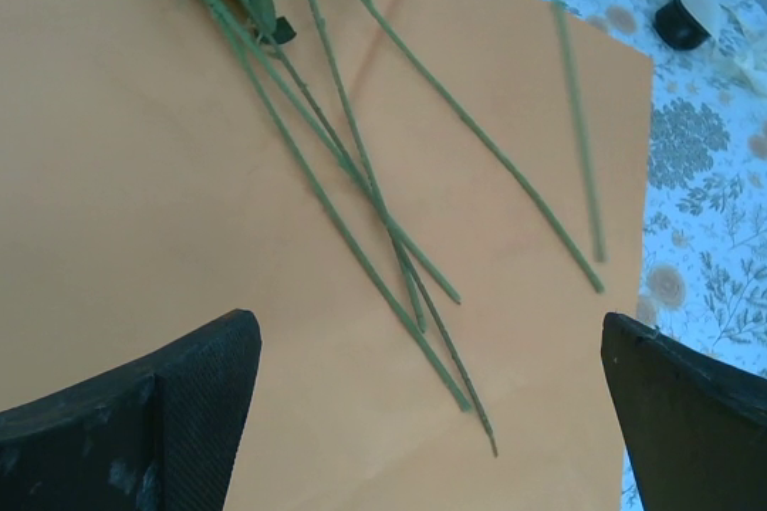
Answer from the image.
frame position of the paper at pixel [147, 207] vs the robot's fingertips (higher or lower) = higher
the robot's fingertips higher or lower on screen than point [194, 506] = higher
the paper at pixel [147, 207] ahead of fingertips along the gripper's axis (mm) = 164
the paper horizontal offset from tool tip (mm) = 179 to the left
